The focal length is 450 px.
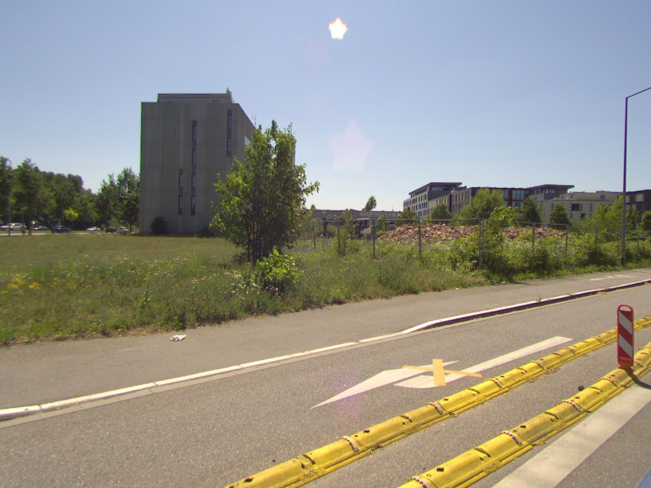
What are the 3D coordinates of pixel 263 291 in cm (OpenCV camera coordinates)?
(-124, 92, 891)

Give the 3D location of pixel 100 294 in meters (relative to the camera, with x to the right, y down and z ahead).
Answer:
(-4.29, 0.92, 8.44)

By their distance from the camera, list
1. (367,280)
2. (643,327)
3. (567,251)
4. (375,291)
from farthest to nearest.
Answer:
(567,251) > (367,280) > (375,291) > (643,327)

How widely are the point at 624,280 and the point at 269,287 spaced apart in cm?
1350

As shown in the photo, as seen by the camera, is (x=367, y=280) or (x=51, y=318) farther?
(x=367, y=280)

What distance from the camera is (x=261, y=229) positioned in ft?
54.5

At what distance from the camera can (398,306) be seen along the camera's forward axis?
9.08m

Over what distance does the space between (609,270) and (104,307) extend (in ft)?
66.4

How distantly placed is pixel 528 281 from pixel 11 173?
197 ft

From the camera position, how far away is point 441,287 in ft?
38.5

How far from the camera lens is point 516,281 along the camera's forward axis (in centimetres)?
1414

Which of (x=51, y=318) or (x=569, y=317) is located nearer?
(x=51, y=318)

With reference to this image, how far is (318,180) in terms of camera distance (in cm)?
1655

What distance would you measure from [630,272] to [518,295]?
11.7m

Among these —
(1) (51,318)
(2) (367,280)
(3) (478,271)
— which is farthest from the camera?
(3) (478,271)

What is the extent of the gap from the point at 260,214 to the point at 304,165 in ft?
8.54

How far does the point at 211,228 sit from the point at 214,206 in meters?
0.90

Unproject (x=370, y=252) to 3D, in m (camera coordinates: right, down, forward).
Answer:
(2.07, 0.36, 20.80)

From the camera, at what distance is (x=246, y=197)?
1770cm

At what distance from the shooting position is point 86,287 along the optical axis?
380 inches

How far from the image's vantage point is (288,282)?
9.35m

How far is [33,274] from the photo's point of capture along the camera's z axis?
10703 mm
